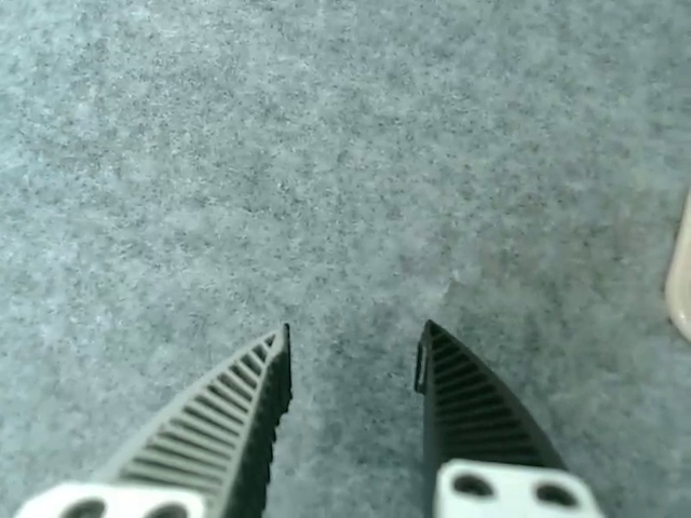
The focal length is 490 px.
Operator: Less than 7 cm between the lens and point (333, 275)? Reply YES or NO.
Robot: NO
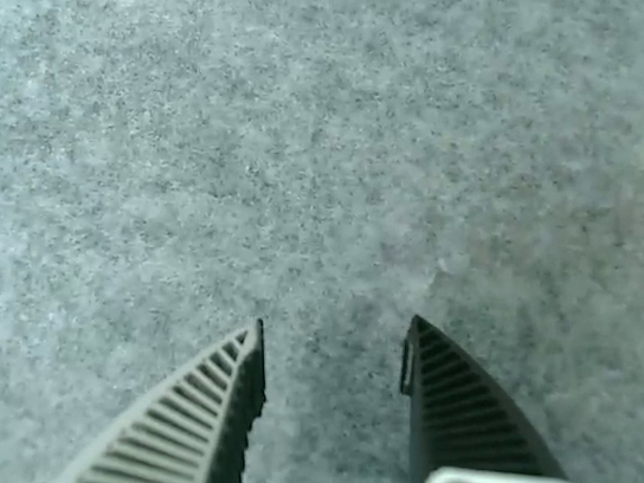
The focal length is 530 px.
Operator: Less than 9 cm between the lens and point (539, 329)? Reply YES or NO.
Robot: NO
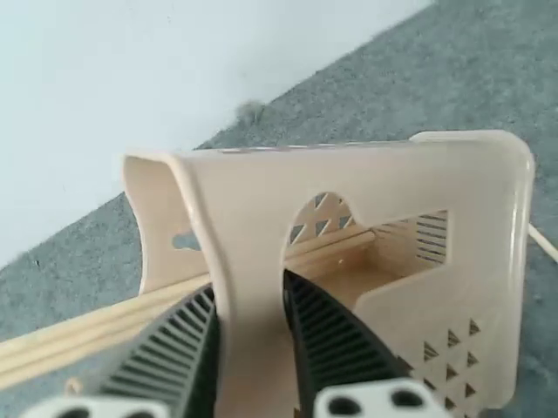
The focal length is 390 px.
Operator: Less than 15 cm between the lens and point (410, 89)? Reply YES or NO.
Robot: NO
